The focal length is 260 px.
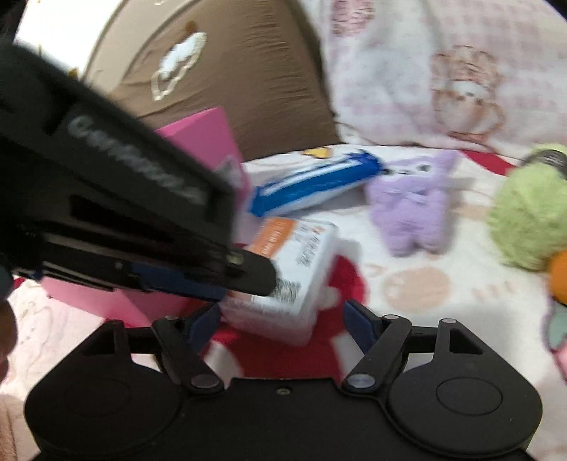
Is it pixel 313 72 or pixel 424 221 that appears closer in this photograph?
pixel 424 221

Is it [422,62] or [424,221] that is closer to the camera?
[424,221]

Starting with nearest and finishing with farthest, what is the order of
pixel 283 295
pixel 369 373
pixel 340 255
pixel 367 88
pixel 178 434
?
pixel 178 434 → pixel 369 373 → pixel 283 295 → pixel 340 255 → pixel 367 88

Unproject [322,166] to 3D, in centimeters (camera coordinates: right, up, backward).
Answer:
(3.3, 7.5, -23.2)

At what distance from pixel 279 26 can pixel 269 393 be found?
1.319 ft

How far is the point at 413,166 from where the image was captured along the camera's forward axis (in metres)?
0.199

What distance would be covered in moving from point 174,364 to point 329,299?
0.115 metres

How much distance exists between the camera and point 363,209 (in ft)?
0.724

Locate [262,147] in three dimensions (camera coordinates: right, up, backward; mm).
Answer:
(-30, 132, -329)

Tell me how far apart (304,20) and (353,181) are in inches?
11.61

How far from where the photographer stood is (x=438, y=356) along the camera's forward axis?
6.4 cm

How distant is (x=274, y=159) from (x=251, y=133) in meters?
0.047

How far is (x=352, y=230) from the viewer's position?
208 millimetres

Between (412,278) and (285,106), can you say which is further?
(285,106)

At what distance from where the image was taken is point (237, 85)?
30.0 centimetres

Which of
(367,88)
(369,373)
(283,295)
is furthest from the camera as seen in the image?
(367,88)

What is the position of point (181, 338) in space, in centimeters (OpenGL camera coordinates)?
(-3.3, -2.8, -7.8)

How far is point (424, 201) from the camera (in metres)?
0.172

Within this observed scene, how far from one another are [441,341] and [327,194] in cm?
16.5

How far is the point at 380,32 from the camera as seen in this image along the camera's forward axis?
0.736 ft

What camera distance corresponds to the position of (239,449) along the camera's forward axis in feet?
0.127

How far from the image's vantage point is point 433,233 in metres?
0.156

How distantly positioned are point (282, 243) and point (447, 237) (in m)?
0.122
